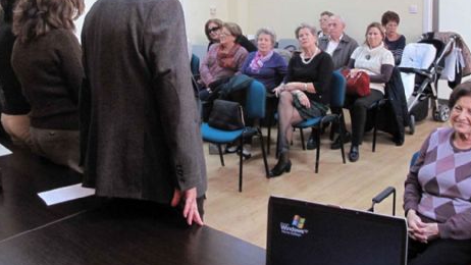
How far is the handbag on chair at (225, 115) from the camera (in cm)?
418.8
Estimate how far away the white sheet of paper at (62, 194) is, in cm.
194.3
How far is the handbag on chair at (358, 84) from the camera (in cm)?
499.2
